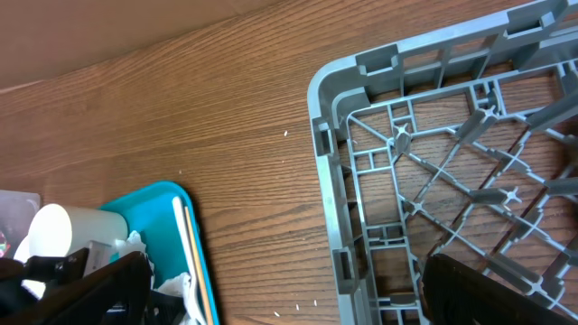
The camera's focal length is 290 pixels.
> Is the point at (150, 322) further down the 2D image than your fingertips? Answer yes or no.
Yes.
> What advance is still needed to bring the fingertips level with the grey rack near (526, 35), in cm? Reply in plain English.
That'd be 13.7 centimeters.
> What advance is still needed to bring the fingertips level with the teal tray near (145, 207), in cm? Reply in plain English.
That'd be 26.0 centimeters.
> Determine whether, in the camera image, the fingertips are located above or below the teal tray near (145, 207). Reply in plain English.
In the camera image, the fingertips are below the teal tray near (145, 207).
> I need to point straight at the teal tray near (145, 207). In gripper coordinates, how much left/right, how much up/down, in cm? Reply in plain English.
The alignment correction needed for the teal tray near (145, 207) in the tool frame is 19.2 centimeters to the left and 15.0 centimeters down.
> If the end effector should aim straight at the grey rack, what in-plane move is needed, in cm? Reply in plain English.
Just 15.7 centimeters to the right and 6.7 centimeters up.
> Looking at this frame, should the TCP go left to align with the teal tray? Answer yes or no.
Yes.
